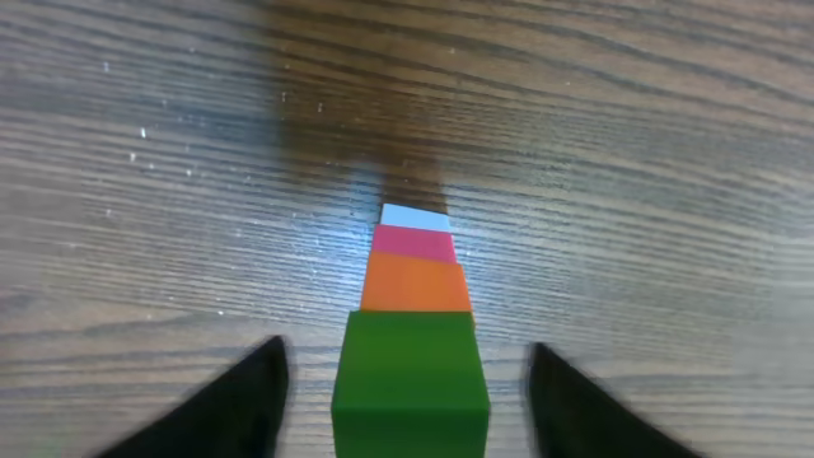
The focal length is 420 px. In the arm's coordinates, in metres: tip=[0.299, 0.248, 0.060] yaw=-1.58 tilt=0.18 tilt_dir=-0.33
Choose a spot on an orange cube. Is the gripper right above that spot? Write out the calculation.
Orange cube: pixel (416, 283)
Going straight down, the gripper lands at: (409, 356)
Gap right in the image ≈ 0.002 m
Gap up in the image ≈ 0.010 m
Image right, in the arm's axes = (cos(yaw), sin(yaw)) = (cos(-1.58), sin(-1.58)) = (-0.009, -1.000)
Image up, in the arm's axes = (-sin(yaw), cos(yaw)) = (1.000, -0.009)
Move = gap right × image right + gap up × image up = 0.002 × (-0.009, -1.000) + 0.010 × (1.000, -0.009) = (0.010, -0.002) m
New position = tip + move = (0.299, 0.248) + (0.010, -0.002) = (0.309, 0.246) m
Length of the move = √(0.010² + (-0.002)²) = 0.010 m
Lined up (within 0.02 m)? 0.010 < 0.02, so yes
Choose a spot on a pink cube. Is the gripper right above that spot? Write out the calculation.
Pink cube: pixel (416, 242)
Going straight down, the gripper lands at: (409, 356)
Gap right in the image ≈ 0.002 m
Gap up in the image ≈ 0.009 m
Image right, in the arm's axes = (cos(yaw), sin(yaw)) = (cos(-1.58), sin(-1.58)) = (-0.009, -1.000)
Image up, in the arm's axes = (-sin(yaw), cos(yaw)) = (1.000, -0.009)
Move = gap right × image right + gap up × image up = 0.002 × (-0.009, -1.000) + 0.009 × (1.000, -0.009) = (0.009, -0.002) m
New position = tip + move = (0.299, 0.248) + (0.009, -0.002) = (0.308, 0.246) m
Length of the move = √(0.009² + (-0.002)²) = 0.009 m
Lined up (within 0.02 m)? 0.009 < 0.02, so yes
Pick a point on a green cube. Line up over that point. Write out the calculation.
Green cube: pixel (410, 374)
Going straight down, the gripper lands at: (409, 356)
Gap right in the image ≈ 0.001 m
Gap up in the image ≈ 0.011 m (measured in the arm's xy plane; from this camera angle, the point appears below the landing spot)
Image right, in the arm's axes = (cos(yaw), sin(yaw)) = (cos(-1.58), sin(-1.58)) = (-0.009, -1.000)
Image up, in the arm's axes = (-sin(yaw), cos(yaw)) = (1.000, -0.009)
Move = gap right × image right + gap up × image up = 0.001 × (-0.009, -1.000) + 0.011 × (1.000, -0.009) = (0.011, -0.001) m
New position = tip + move = (0.299, 0.248) + (0.011, -0.001) = (0.310, 0.247) m
Length of the move = √(0.011² + (-0.001)²) = 0.011 m
Lined up already (within 0.02 m)? 0.011 < 0.02, so yes
